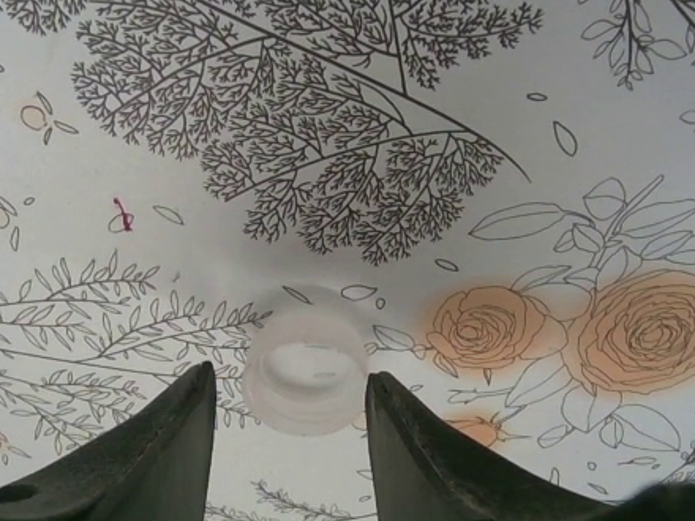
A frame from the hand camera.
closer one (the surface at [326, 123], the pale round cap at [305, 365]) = surface at [326, 123]
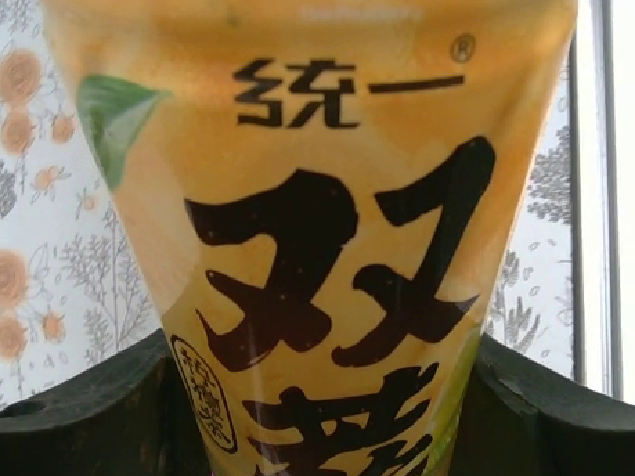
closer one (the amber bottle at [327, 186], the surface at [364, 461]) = amber bottle at [327, 186]
